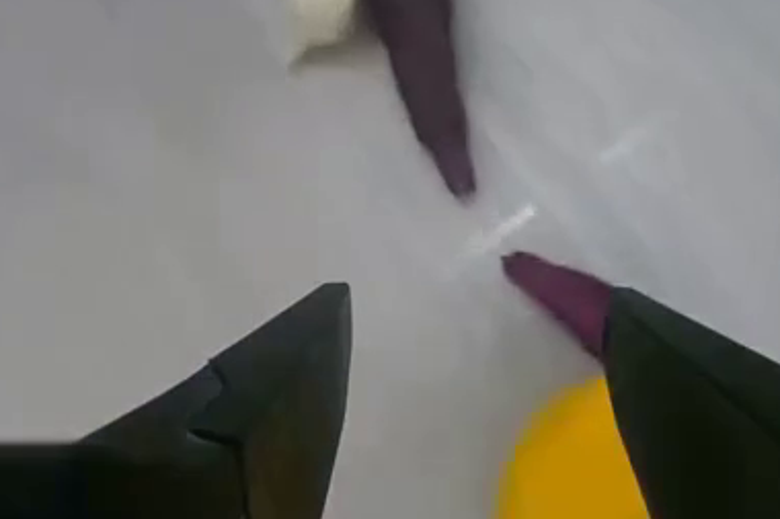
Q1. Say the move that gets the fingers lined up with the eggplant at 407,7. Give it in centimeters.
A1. Left by 1.6cm; up by 3.4cm

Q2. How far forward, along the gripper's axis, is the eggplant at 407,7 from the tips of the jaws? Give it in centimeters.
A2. 15.9cm

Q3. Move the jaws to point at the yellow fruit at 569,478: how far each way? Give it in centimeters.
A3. Right by 3.2cm; down by 8.7cm

